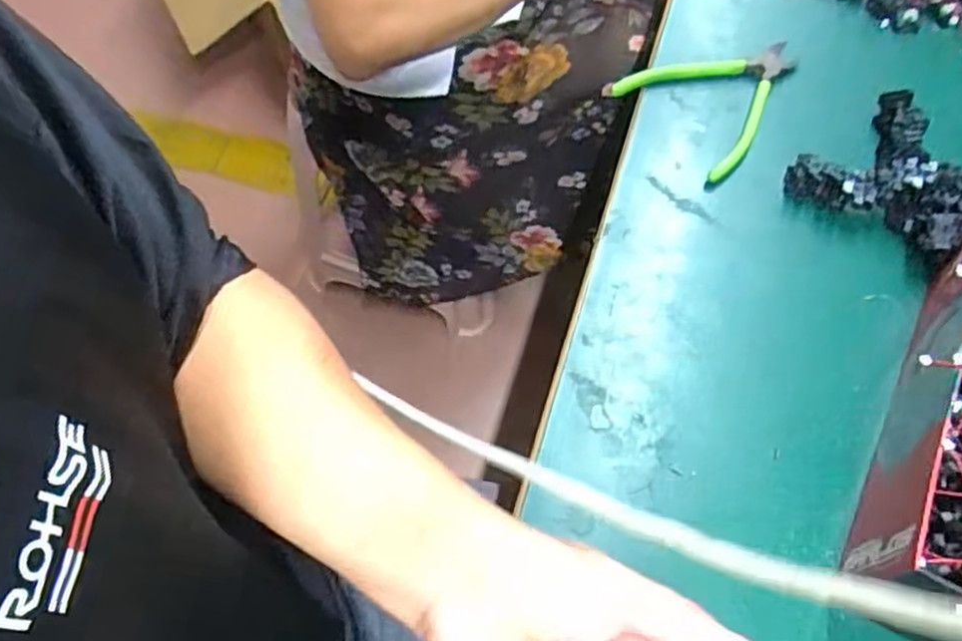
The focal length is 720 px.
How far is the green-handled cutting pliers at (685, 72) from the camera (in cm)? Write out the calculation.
Edge pixels: (602, 93), (795, 64)
Physical size parallel to the image plane ≈ 14.7 cm
Apparent size = √((795 - 602)² + (93 - 64)²) = 195 px
Distance = focal length · physical size / apparent size = 720 · 14.7 / 195 = 54.3 cm
